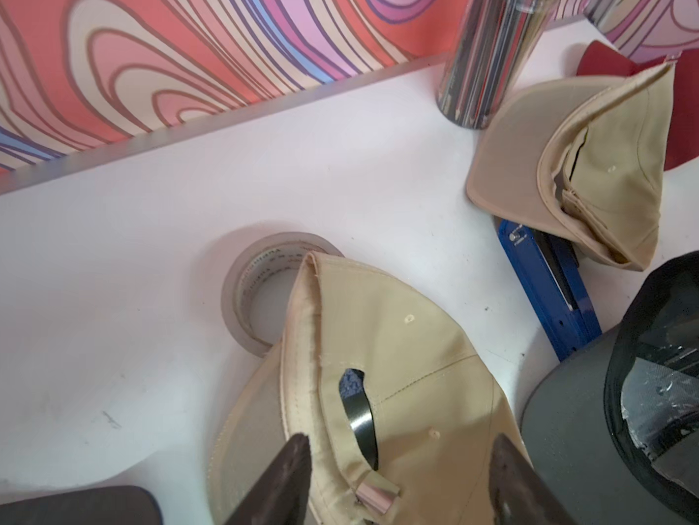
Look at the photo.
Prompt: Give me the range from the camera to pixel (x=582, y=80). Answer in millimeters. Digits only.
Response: 326

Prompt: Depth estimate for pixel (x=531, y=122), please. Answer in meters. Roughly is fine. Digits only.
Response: 0.35

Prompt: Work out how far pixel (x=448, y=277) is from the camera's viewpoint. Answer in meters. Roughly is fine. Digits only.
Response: 0.32

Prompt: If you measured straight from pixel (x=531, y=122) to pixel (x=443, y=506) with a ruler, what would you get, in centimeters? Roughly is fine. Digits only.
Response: 36

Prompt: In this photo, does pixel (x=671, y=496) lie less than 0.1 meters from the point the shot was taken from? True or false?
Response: False.

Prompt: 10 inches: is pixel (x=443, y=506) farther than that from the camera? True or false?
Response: False.

